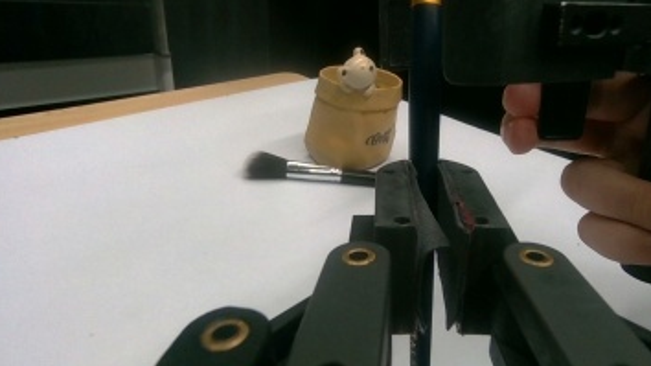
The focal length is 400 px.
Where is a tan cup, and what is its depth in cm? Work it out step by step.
Position in the image: (350, 131)
Edges: (313, 109), (395, 125)
Size in pixels = sqrt((395 - 313)^2 + (125 - 109)^2) = 84 px
Physical size: about 7.3 cm
Depth = focal length * physical size / size in pixels = 400 * 7.3 / 84 = 34.8 cm
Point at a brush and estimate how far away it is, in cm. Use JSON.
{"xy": [269, 166], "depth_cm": 32.6}
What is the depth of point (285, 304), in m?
0.22
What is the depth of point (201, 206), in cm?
28.8
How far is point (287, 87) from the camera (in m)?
0.55
